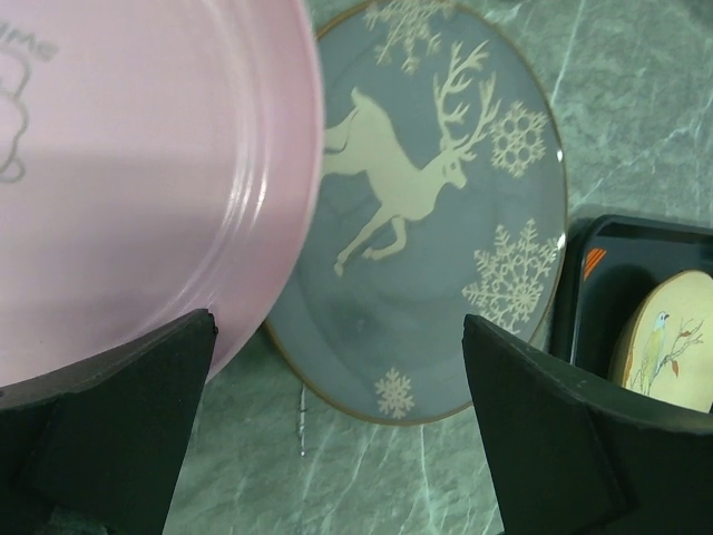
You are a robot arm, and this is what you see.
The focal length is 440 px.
Prompt: Sideways, where's the pink plate at 162,122 compared to the fingertips, in centimeters?
Response: Left 5.9 cm

Prompt: Camera view: the dark grey deer plate at 439,223 left or right of the gripper?
Response: Right

Prompt: Still short of the dark grey deer plate at 439,223 after the jaws advance 22 cm straight ahead? (Y/N)
Response: N

